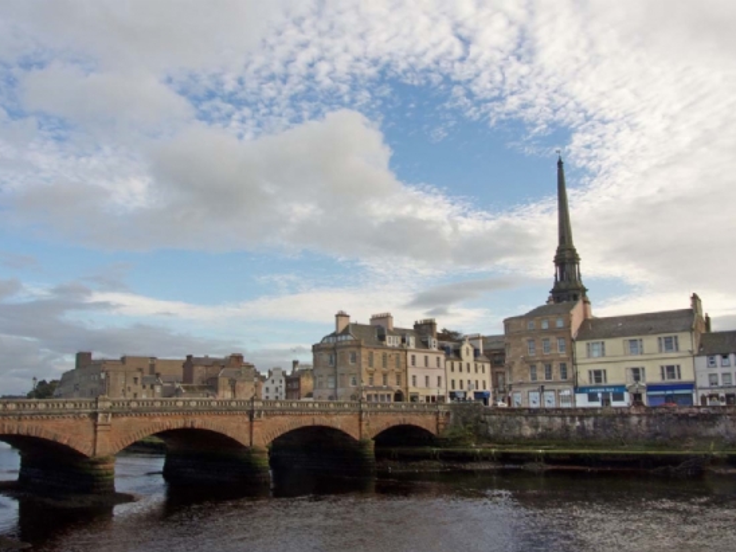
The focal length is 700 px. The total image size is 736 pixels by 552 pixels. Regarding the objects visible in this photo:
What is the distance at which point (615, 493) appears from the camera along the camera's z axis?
43.7m

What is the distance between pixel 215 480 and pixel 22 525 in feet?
60.8

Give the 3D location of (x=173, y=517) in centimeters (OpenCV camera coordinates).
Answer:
(-1058, 1320, 3827)

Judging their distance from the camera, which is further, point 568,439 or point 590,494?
point 568,439

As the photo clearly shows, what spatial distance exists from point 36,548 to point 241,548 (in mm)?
9027

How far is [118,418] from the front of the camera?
43684mm

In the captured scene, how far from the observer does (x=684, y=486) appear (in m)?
45.5

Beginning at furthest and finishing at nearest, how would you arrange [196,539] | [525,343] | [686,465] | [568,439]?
[525,343] → [568,439] → [686,465] → [196,539]

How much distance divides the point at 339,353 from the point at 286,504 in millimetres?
36277

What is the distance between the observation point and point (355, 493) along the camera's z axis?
155ft

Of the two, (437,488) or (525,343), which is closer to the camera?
(437,488)

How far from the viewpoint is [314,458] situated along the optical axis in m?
63.1

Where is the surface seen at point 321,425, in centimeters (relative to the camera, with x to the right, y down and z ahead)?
(-371, 1197, 5622)

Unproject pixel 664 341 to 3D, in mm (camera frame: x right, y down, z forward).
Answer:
(28955, 6452, 68505)

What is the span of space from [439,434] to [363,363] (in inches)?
531

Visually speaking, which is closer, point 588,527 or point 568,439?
point 588,527

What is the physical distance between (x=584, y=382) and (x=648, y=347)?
7253 mm

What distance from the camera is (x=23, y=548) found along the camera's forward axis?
3106 cm

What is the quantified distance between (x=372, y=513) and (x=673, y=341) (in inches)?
1642

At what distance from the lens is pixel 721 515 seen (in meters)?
35.7

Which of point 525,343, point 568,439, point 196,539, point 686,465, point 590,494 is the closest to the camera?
point 196,539

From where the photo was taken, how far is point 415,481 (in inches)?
2087

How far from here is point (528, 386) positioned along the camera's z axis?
7540 centimetres
